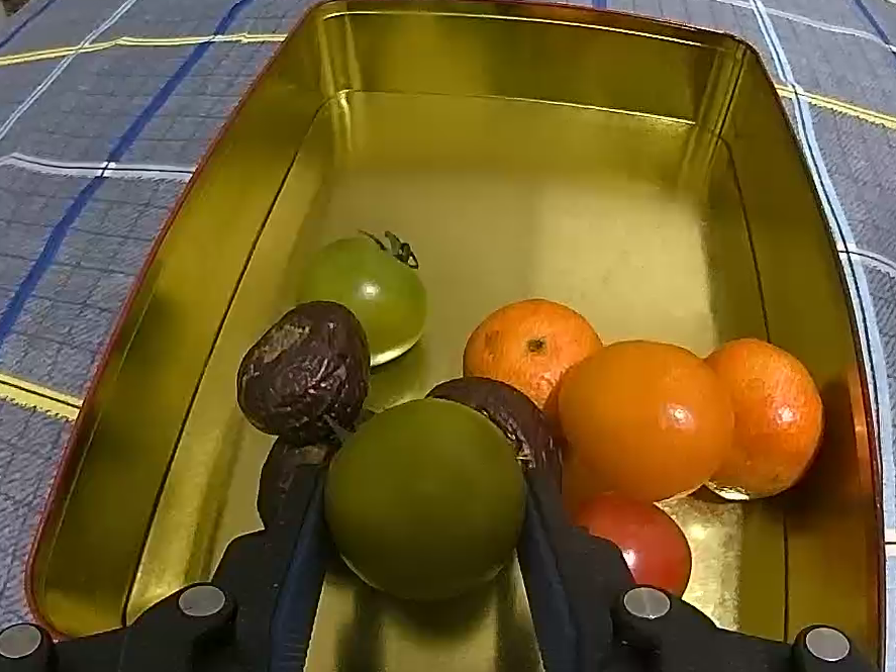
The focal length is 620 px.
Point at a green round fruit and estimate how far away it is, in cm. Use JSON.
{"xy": [425, 487], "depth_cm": 9.9}
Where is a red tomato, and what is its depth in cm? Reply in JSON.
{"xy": [644, 533], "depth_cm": 12.3}
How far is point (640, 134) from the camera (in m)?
0.236
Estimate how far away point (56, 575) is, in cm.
11.0
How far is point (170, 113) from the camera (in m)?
0.269
